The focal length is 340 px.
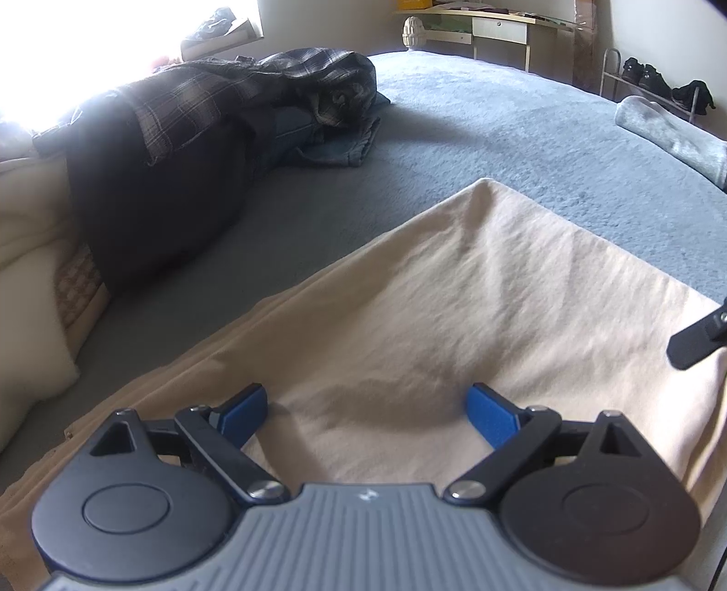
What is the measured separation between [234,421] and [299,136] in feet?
1.006

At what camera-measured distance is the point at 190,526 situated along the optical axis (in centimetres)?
4.3

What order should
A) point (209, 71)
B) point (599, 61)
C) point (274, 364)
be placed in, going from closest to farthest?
point (274, 364) < point (209, 71) < point (599, 61)

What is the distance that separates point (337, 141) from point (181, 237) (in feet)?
0.641

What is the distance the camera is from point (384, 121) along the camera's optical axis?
37.7 centimetres

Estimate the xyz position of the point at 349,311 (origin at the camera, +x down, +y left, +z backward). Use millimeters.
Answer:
(7, 6, -154)

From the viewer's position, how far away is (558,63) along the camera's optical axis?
1.059 metres

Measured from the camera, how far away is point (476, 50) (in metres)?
1.123

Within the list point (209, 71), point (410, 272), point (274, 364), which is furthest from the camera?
point (209, 71)

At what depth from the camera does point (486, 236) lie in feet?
0.627

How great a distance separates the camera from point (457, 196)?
21.6 cm

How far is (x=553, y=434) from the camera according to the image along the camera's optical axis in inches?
2.94

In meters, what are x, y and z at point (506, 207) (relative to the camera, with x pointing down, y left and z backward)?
(-0.060, -0.096, -0.212)

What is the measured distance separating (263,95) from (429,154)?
0.546 ft

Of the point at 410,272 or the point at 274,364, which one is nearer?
the point at 274,364

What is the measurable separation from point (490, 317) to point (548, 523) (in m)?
0.114

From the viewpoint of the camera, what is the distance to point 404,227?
194 millimetres

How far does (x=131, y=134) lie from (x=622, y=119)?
616 mm

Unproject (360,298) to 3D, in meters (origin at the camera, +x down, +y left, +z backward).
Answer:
(0.001, 0.001, -0.159)

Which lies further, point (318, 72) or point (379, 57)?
point (379, 57)

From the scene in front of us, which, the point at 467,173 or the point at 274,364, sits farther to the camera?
the point at 467,173

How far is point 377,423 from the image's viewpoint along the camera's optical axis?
118 mm

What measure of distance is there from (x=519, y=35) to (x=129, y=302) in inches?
57.75
